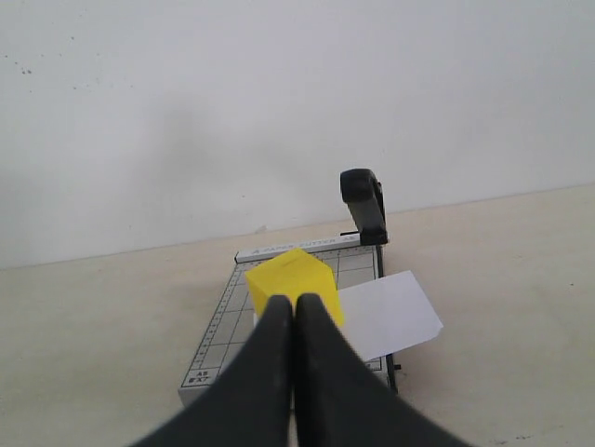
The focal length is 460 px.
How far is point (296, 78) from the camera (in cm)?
62.7
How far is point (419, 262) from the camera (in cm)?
55.8
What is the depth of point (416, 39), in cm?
58.7
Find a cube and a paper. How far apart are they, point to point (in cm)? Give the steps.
Cube: at (294, 274), depth: about 40.4 cm
Paper: at (391, 317), depth: about 41.5 cm
Offset across the image: about 9.7 cm
Depth offset = 41.5 - 40.4 = 1.1 cm
Straight-line distance = sqrt(offset across the image^2 + depth offset^2) = sqrt(9.7^2 + 1.1^2) = 9.8 cm
